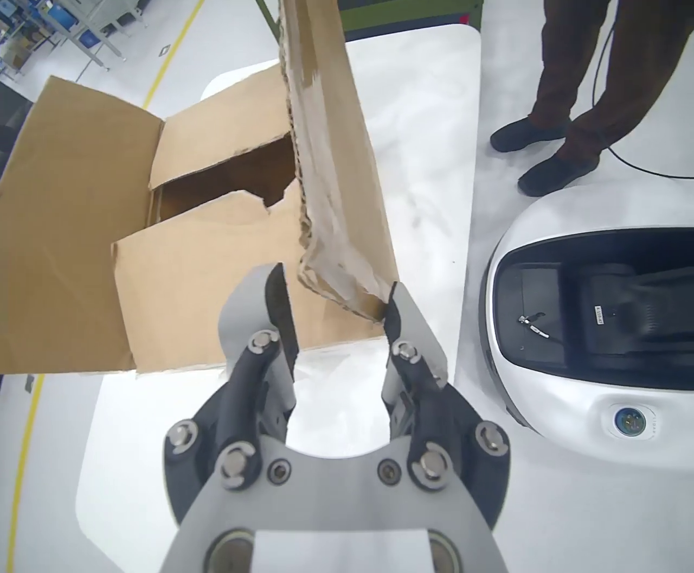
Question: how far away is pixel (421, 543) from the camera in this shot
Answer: 1.9 inches

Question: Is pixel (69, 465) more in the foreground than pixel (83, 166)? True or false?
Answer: False

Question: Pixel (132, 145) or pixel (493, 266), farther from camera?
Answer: Pixel (493, 266)

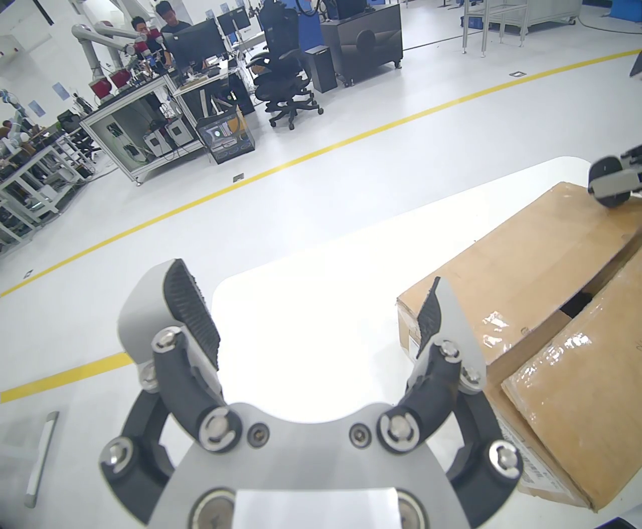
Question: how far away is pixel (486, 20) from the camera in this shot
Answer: 95.9 inches

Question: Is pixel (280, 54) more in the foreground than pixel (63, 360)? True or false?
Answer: False

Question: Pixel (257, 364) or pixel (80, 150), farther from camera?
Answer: Pixel (80, 150)

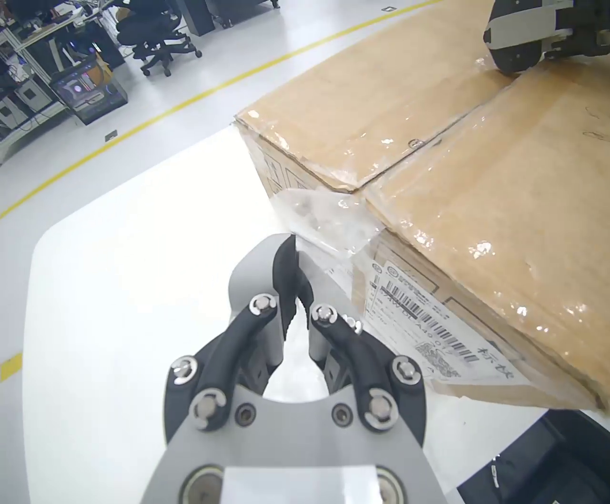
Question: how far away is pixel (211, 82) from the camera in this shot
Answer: 76.2 inches

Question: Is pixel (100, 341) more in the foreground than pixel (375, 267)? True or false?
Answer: False

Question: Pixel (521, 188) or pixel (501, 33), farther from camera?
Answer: Pixel (501, 33)

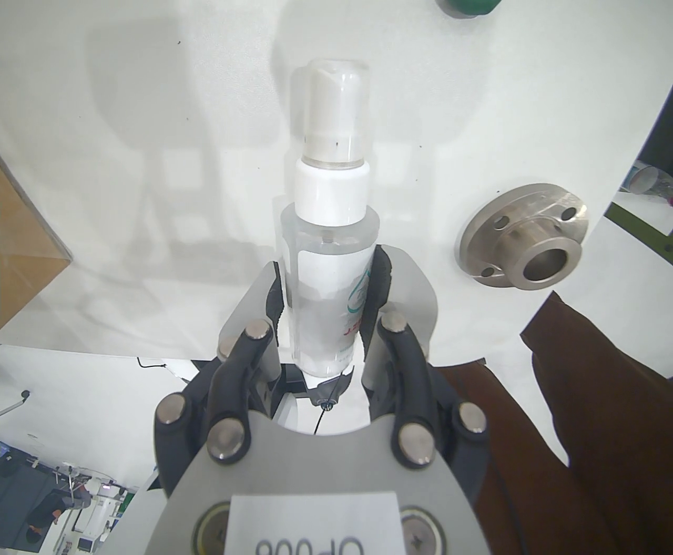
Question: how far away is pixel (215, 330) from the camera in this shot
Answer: 7.4 inches

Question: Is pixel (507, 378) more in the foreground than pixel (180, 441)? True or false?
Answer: False

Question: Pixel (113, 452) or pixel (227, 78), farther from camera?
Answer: Pixel (113, 452)

